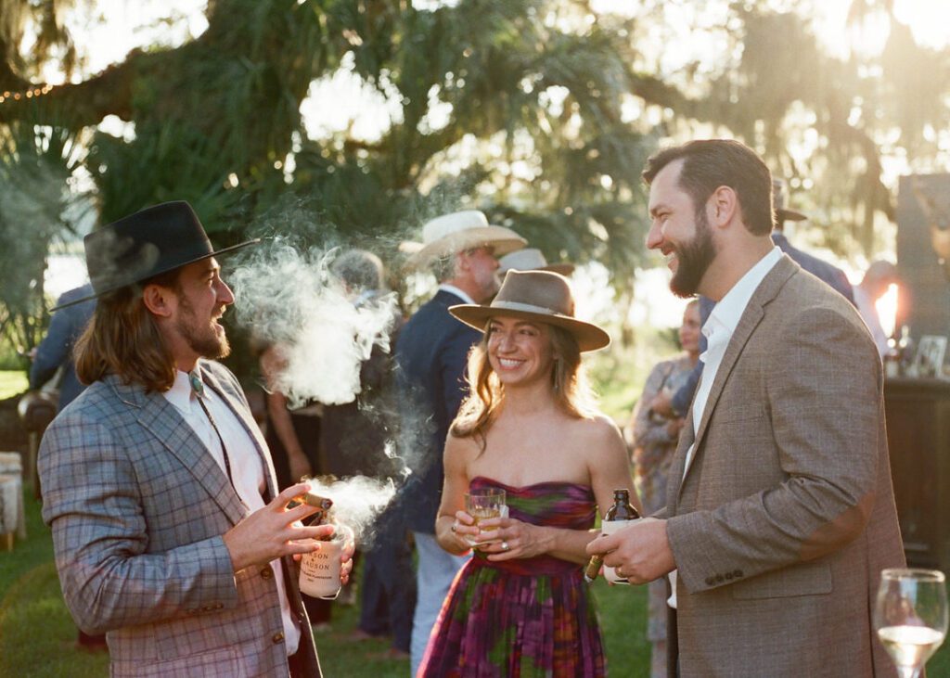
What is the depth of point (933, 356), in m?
8.984
